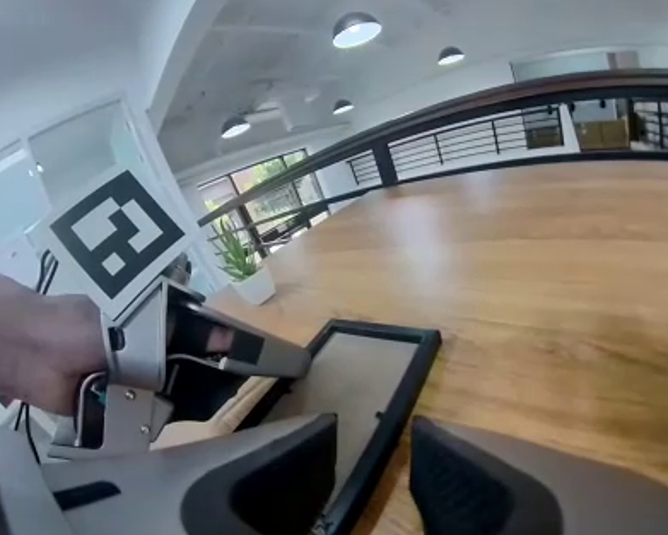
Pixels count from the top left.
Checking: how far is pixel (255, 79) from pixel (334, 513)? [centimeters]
528.4

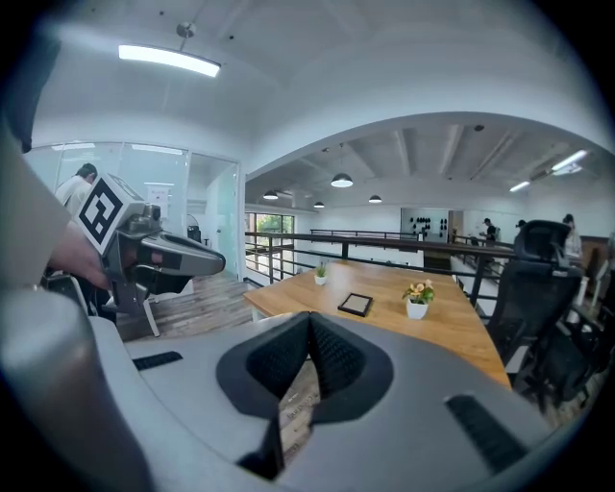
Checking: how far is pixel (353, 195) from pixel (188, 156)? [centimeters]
562.1

